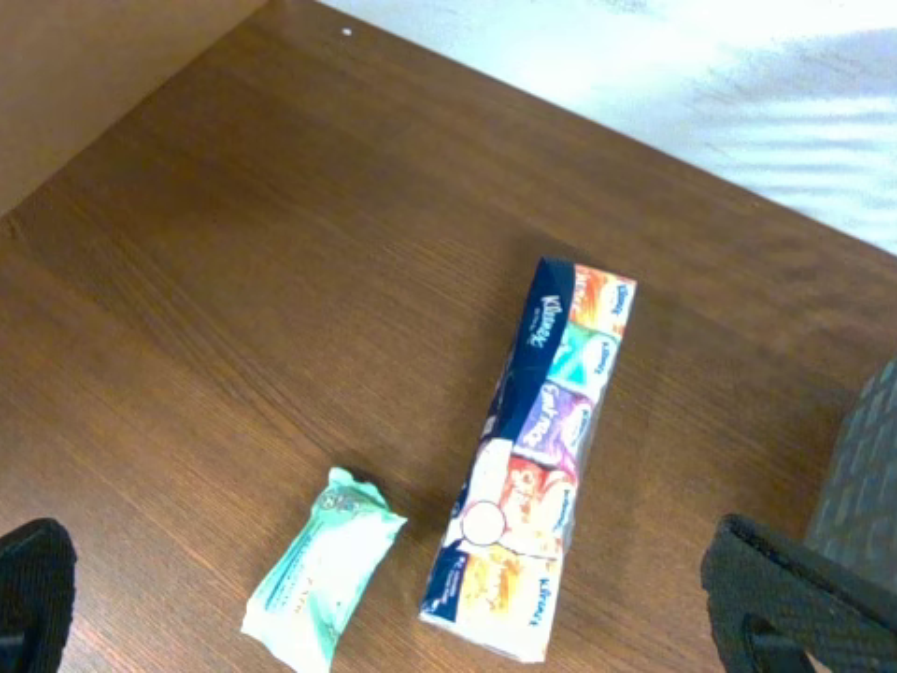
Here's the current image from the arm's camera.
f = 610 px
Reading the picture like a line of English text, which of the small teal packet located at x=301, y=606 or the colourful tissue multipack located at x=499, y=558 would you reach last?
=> the colourful tissue multipack
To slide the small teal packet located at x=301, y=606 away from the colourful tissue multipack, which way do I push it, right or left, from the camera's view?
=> left
